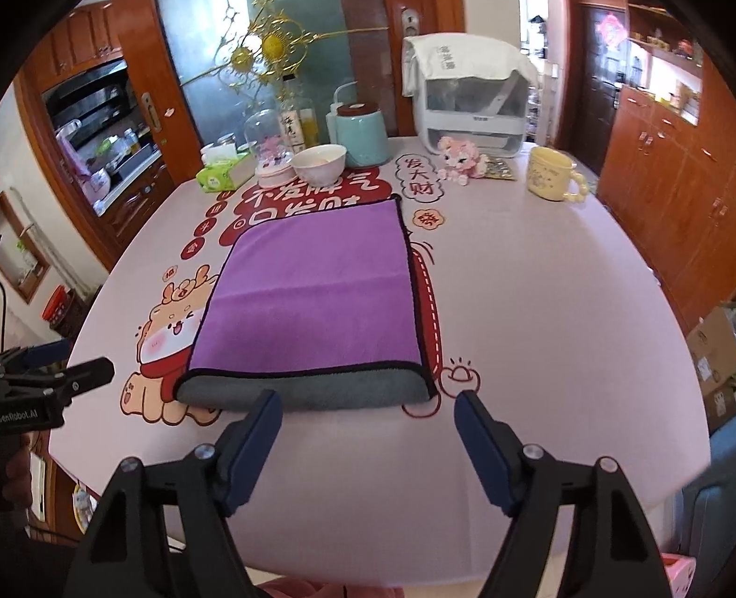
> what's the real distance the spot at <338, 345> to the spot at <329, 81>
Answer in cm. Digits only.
70
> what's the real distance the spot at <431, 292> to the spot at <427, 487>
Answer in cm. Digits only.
22
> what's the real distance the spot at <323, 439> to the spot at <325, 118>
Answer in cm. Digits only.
74
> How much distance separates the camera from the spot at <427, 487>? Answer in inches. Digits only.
8
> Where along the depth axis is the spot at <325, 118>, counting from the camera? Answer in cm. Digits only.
65
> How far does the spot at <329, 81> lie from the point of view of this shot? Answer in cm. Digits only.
59
